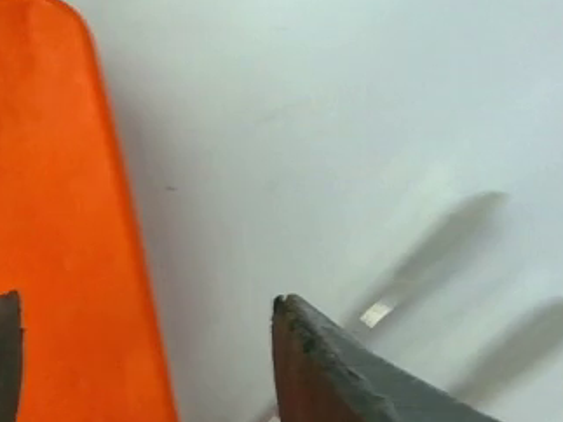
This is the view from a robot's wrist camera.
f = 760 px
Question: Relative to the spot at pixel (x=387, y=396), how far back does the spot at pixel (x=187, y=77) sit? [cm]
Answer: 24.4

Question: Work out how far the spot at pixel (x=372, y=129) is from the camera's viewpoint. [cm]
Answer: 35.7

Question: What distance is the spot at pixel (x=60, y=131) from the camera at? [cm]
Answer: 26.1

